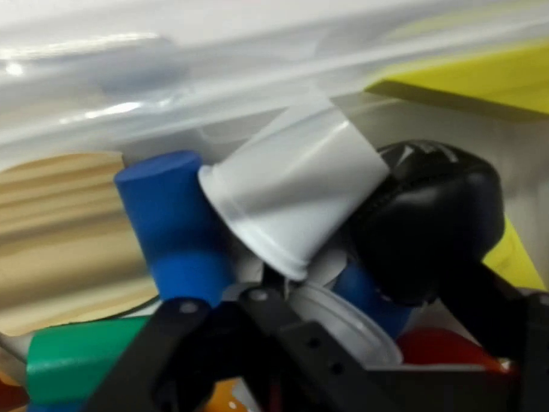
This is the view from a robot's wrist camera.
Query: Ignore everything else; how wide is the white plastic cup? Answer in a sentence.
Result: It measures about 4.9 centimetres.
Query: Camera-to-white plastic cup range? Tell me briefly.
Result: Approximately 13.2 centimetres.
